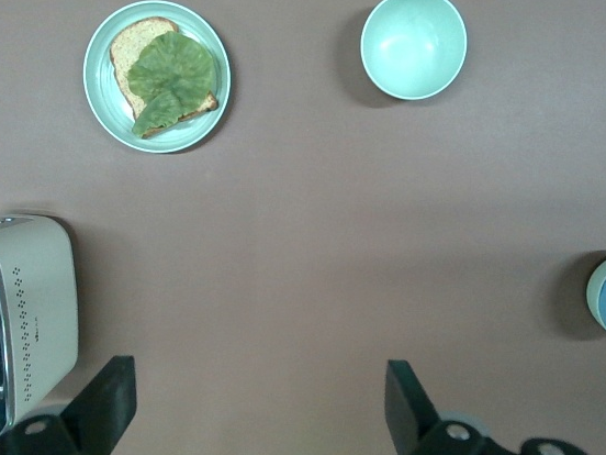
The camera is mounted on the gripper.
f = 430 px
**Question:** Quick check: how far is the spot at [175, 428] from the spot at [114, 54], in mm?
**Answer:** 570mm

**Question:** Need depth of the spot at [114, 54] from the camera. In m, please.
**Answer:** 0.562m

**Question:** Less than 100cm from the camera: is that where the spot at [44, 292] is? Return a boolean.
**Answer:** true

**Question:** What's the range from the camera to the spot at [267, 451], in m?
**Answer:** 0.686m

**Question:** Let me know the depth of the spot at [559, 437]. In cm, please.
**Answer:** 69.5cm

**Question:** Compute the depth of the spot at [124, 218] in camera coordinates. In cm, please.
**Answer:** 61.7cm

